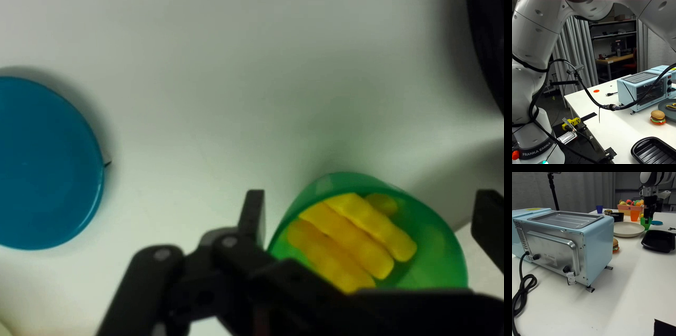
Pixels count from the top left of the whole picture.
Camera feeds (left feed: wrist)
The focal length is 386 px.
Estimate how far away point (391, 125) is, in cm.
21.0
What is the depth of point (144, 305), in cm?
8.8
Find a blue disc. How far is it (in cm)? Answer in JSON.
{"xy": [28, 163], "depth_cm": 21.6}
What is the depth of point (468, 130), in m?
0.21
